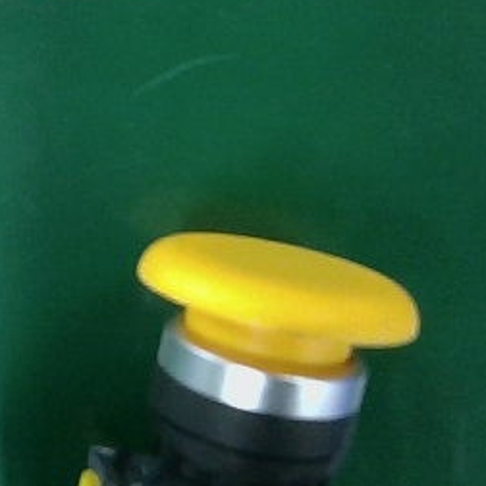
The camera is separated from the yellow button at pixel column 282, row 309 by 12.1 cm.
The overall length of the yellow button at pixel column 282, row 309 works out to 4.1 cm.
